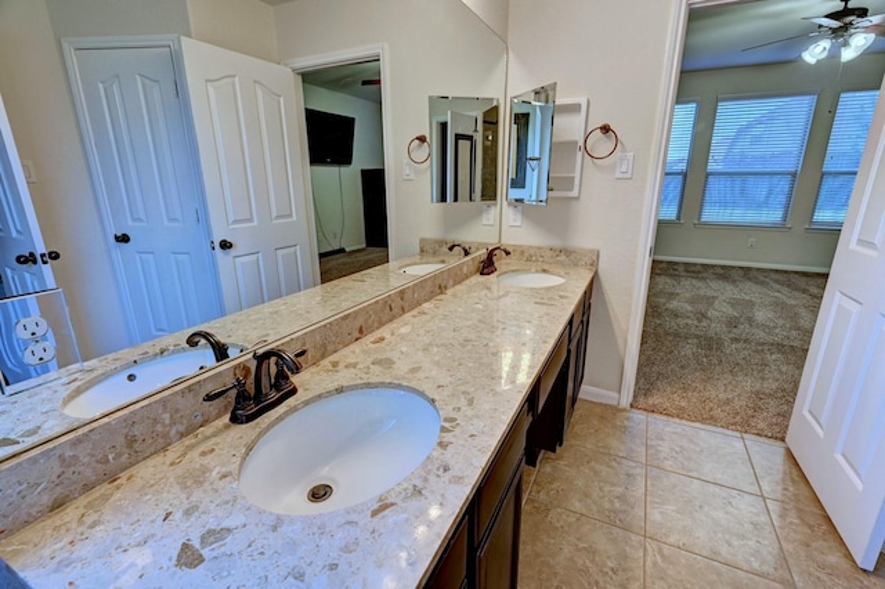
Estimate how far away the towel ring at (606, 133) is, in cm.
211.5
